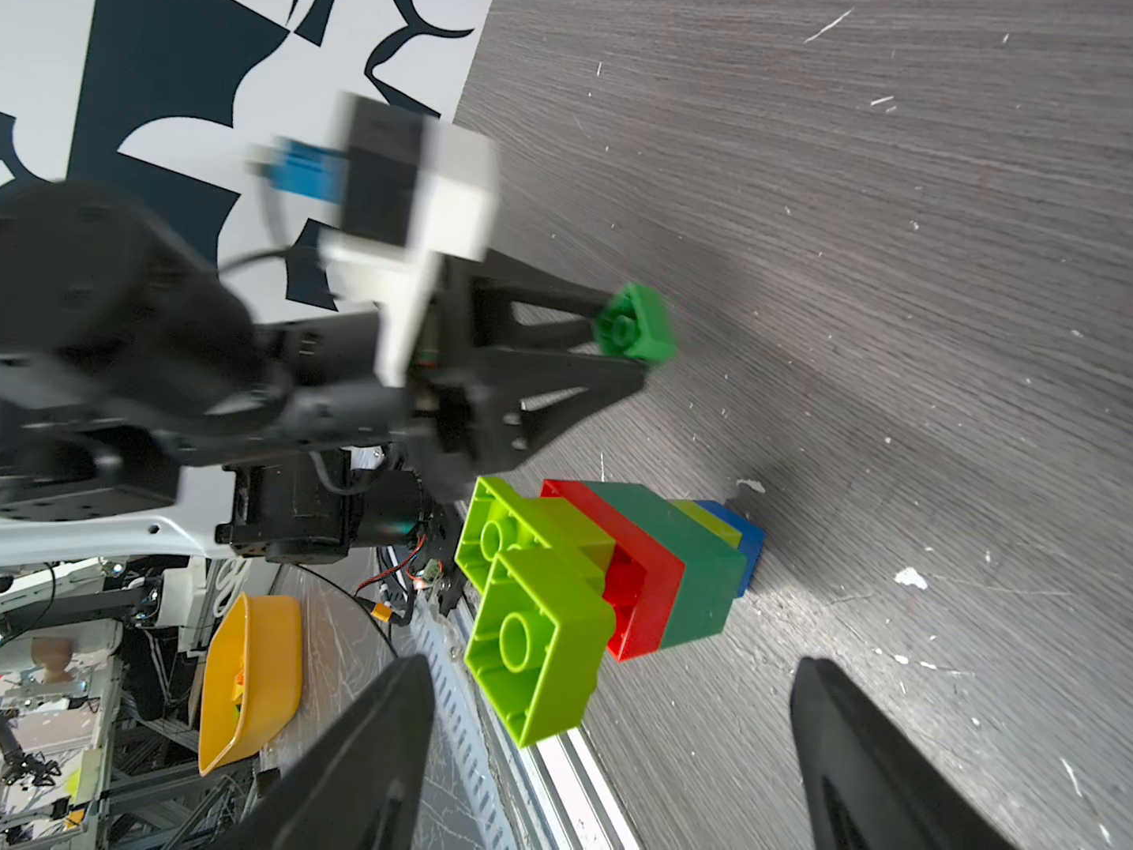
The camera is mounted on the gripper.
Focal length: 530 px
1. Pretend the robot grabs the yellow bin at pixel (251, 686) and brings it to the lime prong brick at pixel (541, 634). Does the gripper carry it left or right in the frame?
right
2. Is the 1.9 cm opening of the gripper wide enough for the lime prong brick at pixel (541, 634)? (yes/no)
no
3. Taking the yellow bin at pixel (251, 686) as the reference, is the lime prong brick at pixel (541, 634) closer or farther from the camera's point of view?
closer
